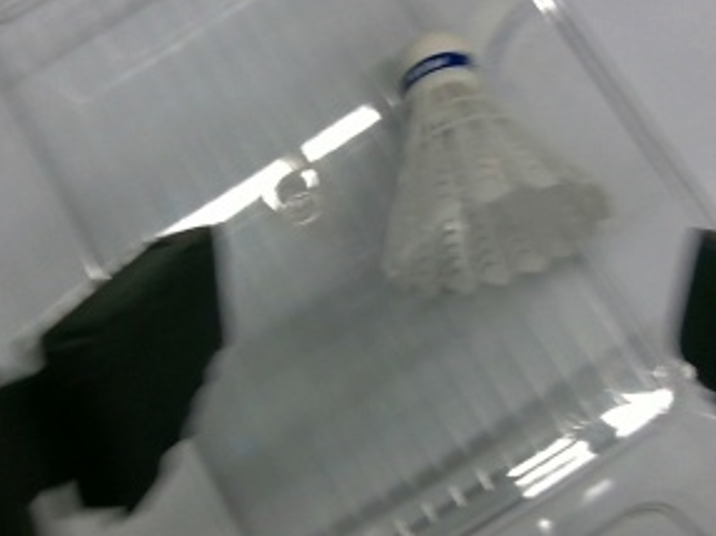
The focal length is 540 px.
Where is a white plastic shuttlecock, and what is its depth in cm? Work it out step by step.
Position in the image: (500, 210)
Endpoints: (404, 161), (590, 179)
Apparent span = √((590 − 404)² + (179 − 161)²) = 187 px
Physical span ≈ 6.5 cm
Depth = focal length × physical span ÷ apparent span = 540 × 6.5 ÷ 187 = 18.8 cm
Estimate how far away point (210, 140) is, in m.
0.197
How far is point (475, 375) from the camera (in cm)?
18.3
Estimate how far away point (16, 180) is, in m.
0.198
